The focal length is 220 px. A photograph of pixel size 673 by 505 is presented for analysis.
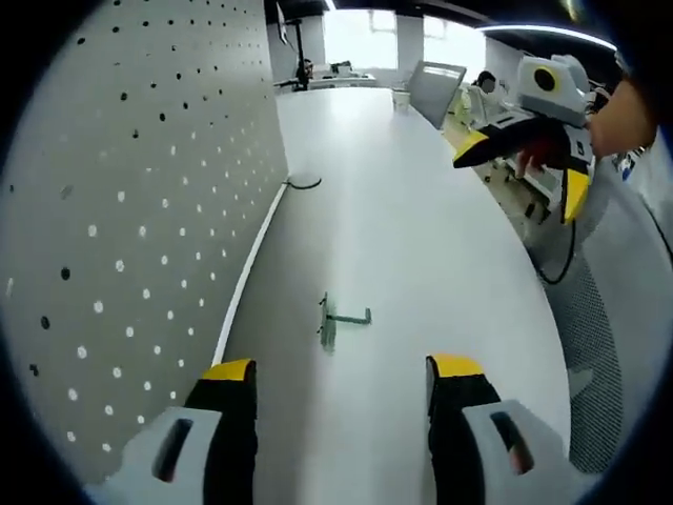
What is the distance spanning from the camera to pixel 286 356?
6.73 inches

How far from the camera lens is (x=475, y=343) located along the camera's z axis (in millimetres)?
163

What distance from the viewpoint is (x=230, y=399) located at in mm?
66

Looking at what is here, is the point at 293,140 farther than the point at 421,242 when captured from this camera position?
Yes

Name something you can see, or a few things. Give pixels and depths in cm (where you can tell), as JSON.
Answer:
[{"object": "white pegboard", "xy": [116, 210]}, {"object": "green hook", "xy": [334, 319], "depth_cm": 18.7}, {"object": "white bench", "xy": [421, 242], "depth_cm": 24.6}]

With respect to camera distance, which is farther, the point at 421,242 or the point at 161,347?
the point at 421,242

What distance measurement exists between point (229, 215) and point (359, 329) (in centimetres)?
15.7

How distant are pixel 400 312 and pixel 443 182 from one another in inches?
10.15

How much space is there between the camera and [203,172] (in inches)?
5.60

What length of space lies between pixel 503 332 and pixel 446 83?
101.4 centimetres

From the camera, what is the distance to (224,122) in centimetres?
15.5

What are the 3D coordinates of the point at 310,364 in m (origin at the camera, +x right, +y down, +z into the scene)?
(-0.023, 0.087, 0.166)

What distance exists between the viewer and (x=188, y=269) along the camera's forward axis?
0.443 feet

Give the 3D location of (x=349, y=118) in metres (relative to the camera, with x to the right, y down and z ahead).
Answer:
(0.033, -0.451, 0.623)

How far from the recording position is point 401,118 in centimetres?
62.4

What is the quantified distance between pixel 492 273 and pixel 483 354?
0.326ft

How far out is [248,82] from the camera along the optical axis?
0.572 feet

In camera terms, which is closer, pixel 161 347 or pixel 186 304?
pixel 161 347
